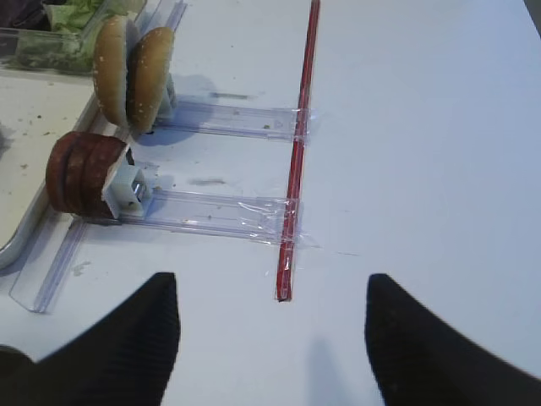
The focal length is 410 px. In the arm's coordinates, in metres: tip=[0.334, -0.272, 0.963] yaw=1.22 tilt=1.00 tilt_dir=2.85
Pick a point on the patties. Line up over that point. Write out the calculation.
Patties: pixel (79, 173)
Where the gripper would land: (290, 400)
Gap right in the image ≈ -0.142 m
Gap up in the image ≈ 0.134 m
Image right, in the arm's axes = (cos(yaw), sin(yaw)) = (cos(1.22), sin(1.22)) = (0.344, 0.939)
Image up, in the arm's axes = (-sin(yaw), cos(yaw)) = (-0.939, 0.344)
Move = gap right * image right + gap up * image up = -0.142 * (0.344, 0.939) + 0.134 * (-0.939, 0.344) = (-0.175, -0.087) m
Goal = tip + move = (0.334, -0.272) + (-0.175, -0.087) = (0.159, -0.359) m
Length of the move = sqrt((-0.175)^2 + (-0.087)^2) = 0.195 m
Already lined up (within 0.02 m)? 0.195 >= 0.02, so no
